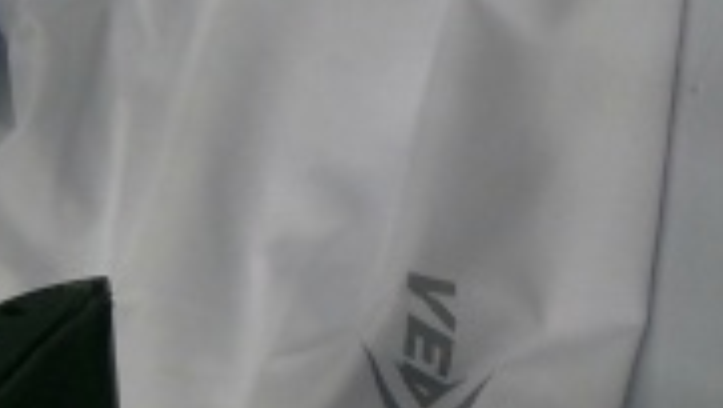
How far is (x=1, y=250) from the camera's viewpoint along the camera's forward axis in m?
0.23

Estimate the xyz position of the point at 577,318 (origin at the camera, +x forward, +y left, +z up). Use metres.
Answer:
(0.149, -0.038, -0.020)

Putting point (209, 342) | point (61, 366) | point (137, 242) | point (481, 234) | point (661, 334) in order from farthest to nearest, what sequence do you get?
point (137, 242) → point (209, 342) → point (481, 234) → point (661, 334) → point (61, 366)

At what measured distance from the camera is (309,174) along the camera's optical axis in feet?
0.65

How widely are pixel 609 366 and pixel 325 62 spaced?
0.350 ft

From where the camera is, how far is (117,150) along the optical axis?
229 mm

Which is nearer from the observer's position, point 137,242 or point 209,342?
point 209,342

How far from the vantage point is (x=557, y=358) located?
0.15m

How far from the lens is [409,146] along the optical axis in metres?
0.19

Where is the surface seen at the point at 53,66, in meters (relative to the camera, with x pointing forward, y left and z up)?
(0.239, 0.082, 0.037)

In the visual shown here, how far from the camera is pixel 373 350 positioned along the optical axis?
166mm

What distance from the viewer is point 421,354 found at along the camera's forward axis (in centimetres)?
16.1

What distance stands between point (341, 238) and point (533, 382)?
55 millimetres

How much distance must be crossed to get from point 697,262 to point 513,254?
0.03m

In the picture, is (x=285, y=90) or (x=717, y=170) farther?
(x=285, y=90)

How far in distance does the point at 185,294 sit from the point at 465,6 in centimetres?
9.1

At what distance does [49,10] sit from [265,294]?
0.12 m

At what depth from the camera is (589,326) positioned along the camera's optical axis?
0.15m

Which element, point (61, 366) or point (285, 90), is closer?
point (61, 366)

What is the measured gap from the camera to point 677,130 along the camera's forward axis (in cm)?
15.8

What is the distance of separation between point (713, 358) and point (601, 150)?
0.05 m

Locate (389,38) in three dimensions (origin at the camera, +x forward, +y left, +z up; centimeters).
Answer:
(20.7, -0.7, 3.9)

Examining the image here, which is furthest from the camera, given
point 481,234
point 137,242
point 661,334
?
point 137,242
